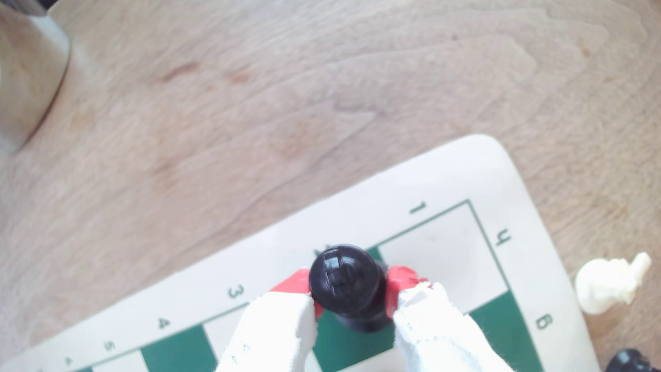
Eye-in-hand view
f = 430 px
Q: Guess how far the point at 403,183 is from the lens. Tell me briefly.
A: About 15.9cm.
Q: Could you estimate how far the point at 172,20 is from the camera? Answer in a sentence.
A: Its depth is about 20.1cm.
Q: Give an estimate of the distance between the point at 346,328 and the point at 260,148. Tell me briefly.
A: Straight line: 8.0cm.
